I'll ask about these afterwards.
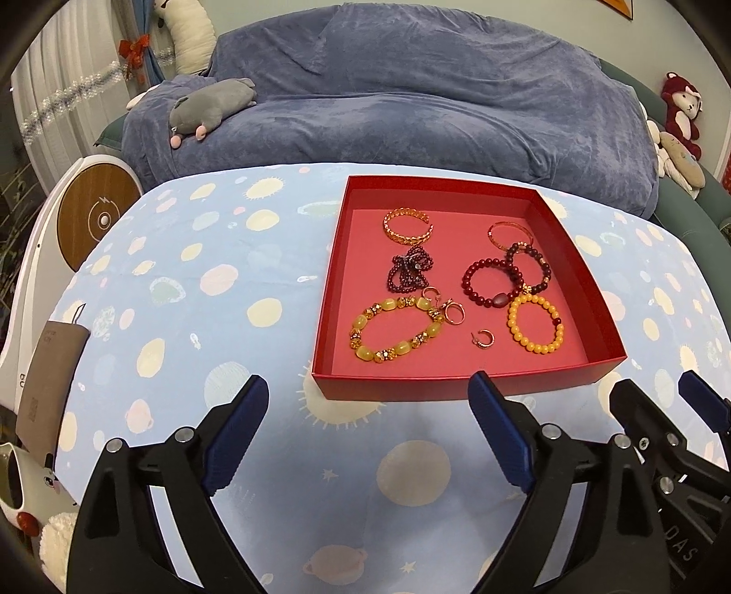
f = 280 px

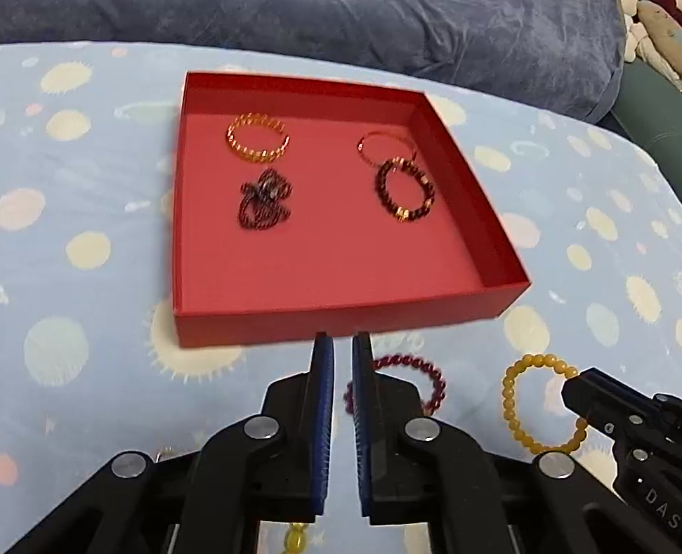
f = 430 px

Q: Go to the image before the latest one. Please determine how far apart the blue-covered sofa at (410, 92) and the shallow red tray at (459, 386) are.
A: 1171 mm
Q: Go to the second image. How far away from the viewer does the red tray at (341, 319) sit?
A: 262 mm
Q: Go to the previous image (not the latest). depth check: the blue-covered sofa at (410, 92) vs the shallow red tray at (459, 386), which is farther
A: the blue-covered sofa
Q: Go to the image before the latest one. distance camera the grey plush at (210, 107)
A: 759 mm
